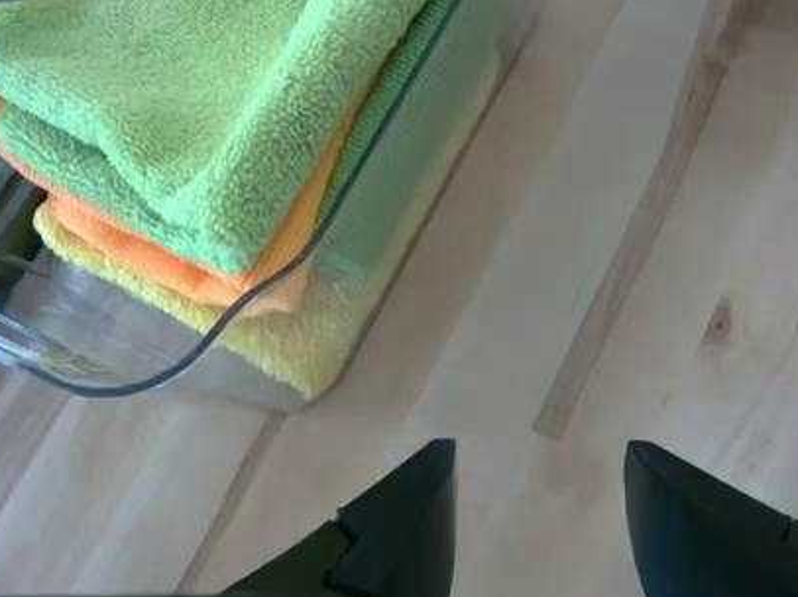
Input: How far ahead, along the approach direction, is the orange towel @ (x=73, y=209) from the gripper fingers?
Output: 135 millimetres
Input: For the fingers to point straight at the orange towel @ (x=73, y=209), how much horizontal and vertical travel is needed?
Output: 159 millimetres left, 27 millimetres up
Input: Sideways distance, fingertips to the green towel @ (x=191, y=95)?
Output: 101 millimetres left
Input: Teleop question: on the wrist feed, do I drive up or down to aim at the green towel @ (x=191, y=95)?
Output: up
